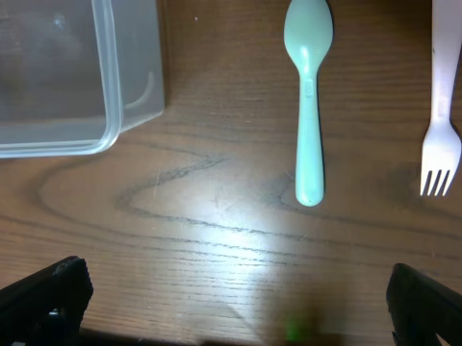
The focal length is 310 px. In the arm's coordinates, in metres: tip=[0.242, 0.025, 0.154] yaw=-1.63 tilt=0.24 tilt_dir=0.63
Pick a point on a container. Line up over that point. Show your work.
Container: at (45, 65)
Where the gripper would land: (266, 164)
Error right in the picture ≈ -0.190 m
Error up in the picture ≈ 0.079 m
Picture right, in the arm's axes = (cos(yaw), sin(yaw)) = (cos(-1.63), sin(-1.63)) = (-0.059, -0.998)
Picture up, in the arm's axes = (-sin(yaw), cos(yaw)) = (0.998, -0.059)
Move = error right × picture right + error up × picture up = -0.190 × (-0.059, -0.998) + 0.079 × (0.998, -0.059) = (0.090, 0.185) m
Target = tip + move = (0.242, 0.025) + (0.090, 0.185) = (0.332, 0.210) m
Distance to move = √(0.090² + 0.185²) = 0.206 m
Already lined up (within 0.02 m)? 0.206 ≥ 0.02, so no
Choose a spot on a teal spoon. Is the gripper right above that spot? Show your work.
Teal spoon: at (308, 27)
Where the gripper would land: (266, 164)
Error right in the picture ≈ 0.026 m
Error up in the picture ≈ 0.101 m
Picture right, in the arm's axes = (cos(yaw), sin(yaw)) = (cos(-1.63), sin(-1.63)) = (-0.059, -0.998)
Picture up, in the arm's axes = (-sin(yaw), cos(yaw)) = (0.998, -0.059)
Move = error right × picture right + error up × picture up = 0.026 × (-0.059, -0.998) + 0.101 × (0.998, -0.059) = (0.099, -0.032) m
Target = tip + move = (0.242, 0.025) + (0.099, -0.032) = (0.341, -0.007) m
Distance to move = √(0.099² + (-0.032)²) = 0.104 m
Lined up (within 0.02 m)? 0.104 ≥ 0.02, so no
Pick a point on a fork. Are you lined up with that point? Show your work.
Fork: at (443, 142)
Where the gripper would land: (266, 164)
Error right in the picture ≈ 0.125 m
Error up in the picture ≈ 0.023 m
Picture right, in the arm's axes = (cos(yaw), sin(yaw)) = (cos(-1.63), sin(-1.63)) = (-0.059, -0.998)
Picture up, in the arm's axes = (-sin(yaw), cos(yaw)) = (0.998, -0.059)
Move = error right × picture right + error up × picture up = 0.125 × (-0.059, -0.998) + 0.023 × (0.998, -0.059) = (0.016, -0.126) m
Target = tip + move = (0.242, 0.025) + (0.016, -0.126) = (0.258, -0.101) m
Distance to move = √(0.016² + (-0.126)²) = 0.127 m
Lined up (within 0.02 m)? 0.127 ≥ 0.02, so no
